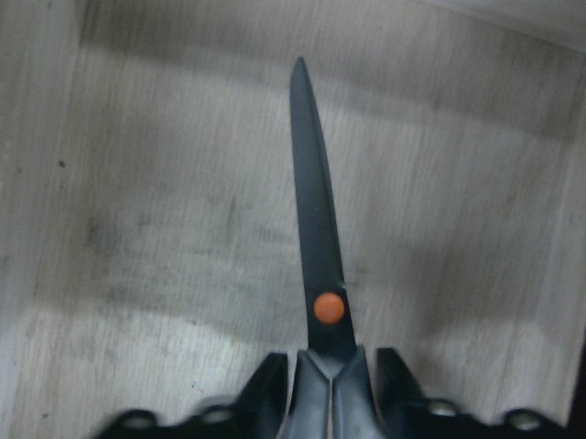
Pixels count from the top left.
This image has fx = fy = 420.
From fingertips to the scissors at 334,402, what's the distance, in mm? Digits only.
25

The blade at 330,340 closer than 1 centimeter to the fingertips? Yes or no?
No

